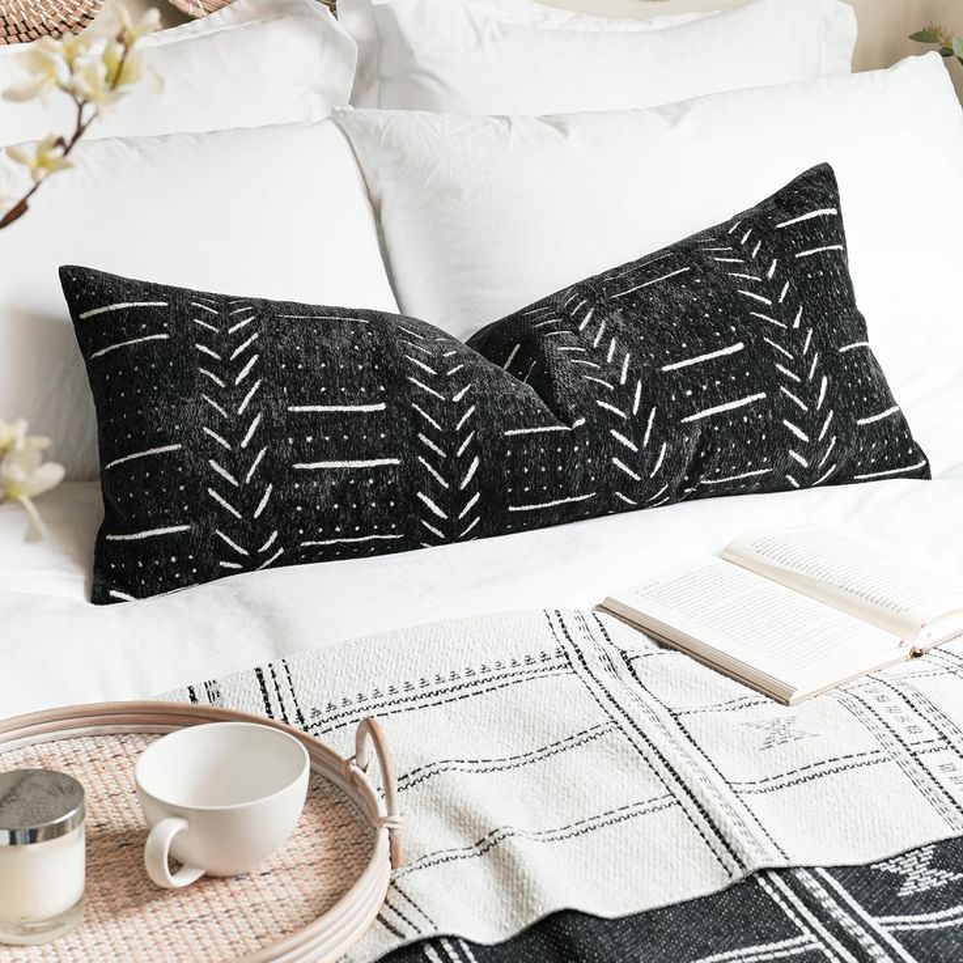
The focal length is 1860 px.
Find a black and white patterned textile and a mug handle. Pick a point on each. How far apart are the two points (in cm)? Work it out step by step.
Black and white patterned textile: pixel (487, 415), depth ≈ 176.9 cm
Mug handle: pixel (164, 853), depth ≈ 108.8 cm
Difference across the image ≈ 33.9 cm
Depth difference = 176.9 - 108.8 = 68.1 cm
Straight-line distance = √(difference across the image² + depth difference²) = √(33.9² + 68.1²) = 76.1 cm
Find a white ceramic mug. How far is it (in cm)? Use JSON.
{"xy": [219, 798], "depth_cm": 114.9}
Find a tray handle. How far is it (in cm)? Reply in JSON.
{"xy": [387, 780], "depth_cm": 118.0}
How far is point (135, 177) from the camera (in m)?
1.91
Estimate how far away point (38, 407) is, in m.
1.84
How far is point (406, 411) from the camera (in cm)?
174.3
